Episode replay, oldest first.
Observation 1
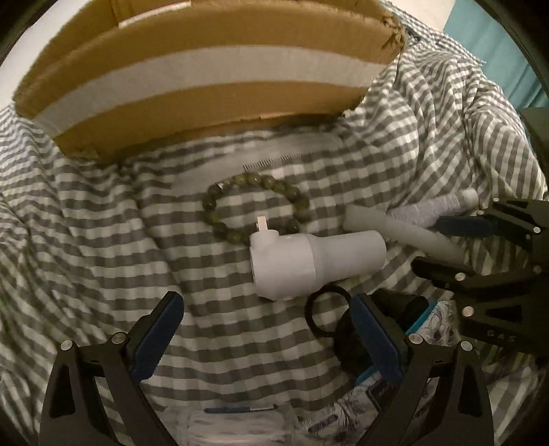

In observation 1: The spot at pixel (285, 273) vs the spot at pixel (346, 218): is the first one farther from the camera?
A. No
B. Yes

A

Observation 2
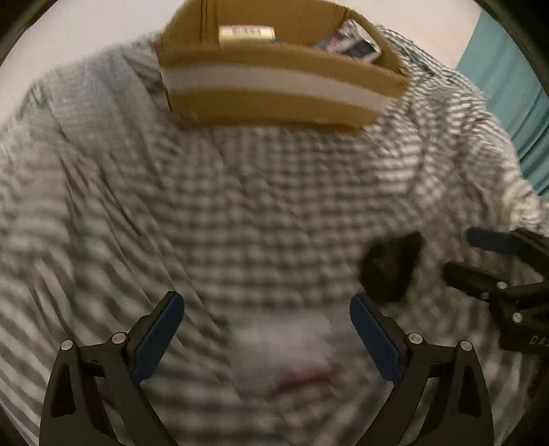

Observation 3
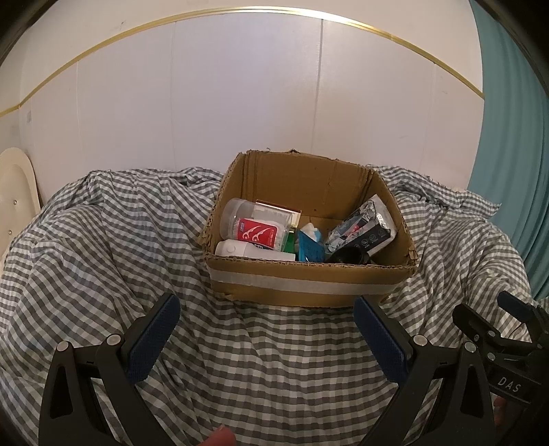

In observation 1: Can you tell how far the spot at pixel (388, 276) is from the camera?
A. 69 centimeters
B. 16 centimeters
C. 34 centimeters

B

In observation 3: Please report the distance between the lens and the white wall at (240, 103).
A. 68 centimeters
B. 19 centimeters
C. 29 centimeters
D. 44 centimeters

D

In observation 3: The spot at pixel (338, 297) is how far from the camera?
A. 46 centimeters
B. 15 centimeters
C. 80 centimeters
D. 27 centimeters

D

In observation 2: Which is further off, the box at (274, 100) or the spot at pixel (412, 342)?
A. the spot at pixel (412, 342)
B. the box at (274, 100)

B

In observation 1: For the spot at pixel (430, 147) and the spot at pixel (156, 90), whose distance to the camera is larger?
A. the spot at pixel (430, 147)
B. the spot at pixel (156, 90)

A

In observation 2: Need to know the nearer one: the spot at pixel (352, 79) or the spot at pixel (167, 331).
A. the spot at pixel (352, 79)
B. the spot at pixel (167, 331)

B

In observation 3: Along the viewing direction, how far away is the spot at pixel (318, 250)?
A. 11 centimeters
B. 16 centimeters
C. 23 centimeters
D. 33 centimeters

D

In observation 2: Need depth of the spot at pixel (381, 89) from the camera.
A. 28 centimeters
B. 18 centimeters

B

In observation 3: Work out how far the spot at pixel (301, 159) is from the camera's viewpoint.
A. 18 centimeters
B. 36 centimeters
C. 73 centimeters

B

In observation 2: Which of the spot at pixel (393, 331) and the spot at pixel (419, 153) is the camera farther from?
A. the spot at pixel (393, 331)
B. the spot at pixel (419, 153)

B

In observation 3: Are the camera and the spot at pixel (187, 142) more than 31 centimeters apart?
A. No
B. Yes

B

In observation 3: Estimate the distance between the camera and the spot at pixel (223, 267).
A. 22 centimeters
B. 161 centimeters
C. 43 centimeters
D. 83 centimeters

A

